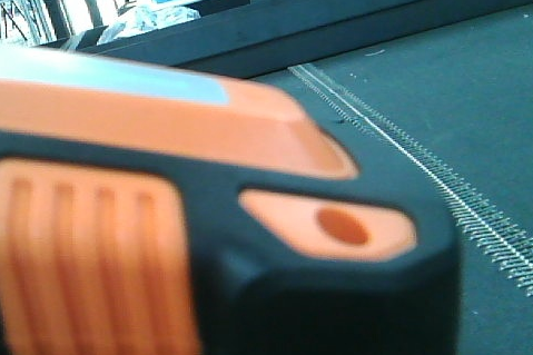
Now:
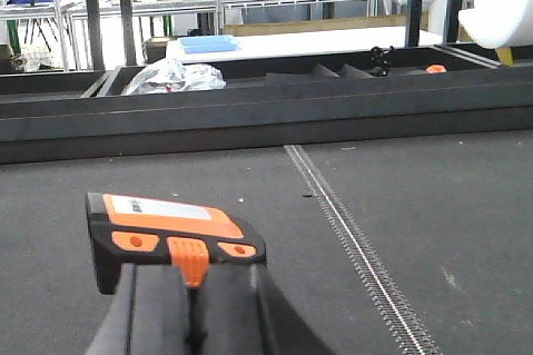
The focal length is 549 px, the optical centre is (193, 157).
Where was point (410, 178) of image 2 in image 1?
[476, 71]
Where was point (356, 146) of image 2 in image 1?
[385, 48]
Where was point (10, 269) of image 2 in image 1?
out of view
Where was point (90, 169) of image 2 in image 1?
hidden
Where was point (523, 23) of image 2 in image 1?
out of view
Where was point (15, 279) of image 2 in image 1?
out of view
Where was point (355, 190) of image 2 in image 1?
[404, 102]
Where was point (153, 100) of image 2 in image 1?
[114, 48]
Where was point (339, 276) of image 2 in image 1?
hidden
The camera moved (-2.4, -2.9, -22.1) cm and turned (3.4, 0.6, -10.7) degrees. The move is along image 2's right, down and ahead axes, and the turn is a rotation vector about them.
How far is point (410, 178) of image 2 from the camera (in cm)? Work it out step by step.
In image 1: (476, 71)
Lens distortion: small
With the camera's turn undone = (476, 71) rotated by (-3.4, -0.6, 10.7) degrees = (475, 157)
Parallax in x = 475 - 410 = 65 px
Pixels from centre = 475 - 193 = 282 px
Depth = (focal length × move right - pixels from centre × move ahead) / parallax = (549 × (-2.4) - 282 × (-22.1)) / 65 = (-1317.6 - (-6232.2)) / 65 = 4914.6 / 65 = 75.6 cm
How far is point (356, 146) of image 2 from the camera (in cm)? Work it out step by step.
In image 1: (385, 48)
Lens distortion: small
With the camera's turn undone = (385, 48) rotated by (-3.4, -0.6, 10.7) degrees = (391, 118)
Parallax in x = 391 - 356 = 35 px
Pixels from centre = 391 - 193 = 198 px
Depth = (focal length × move right - pixels from centre × move ahead) / parallax = (549 × (-2.4) - 198 × (-22.1)) / 35 = (-1317.6 - (-4375.8)) / 35 = 3058.2 / 35 = 87.4 cm
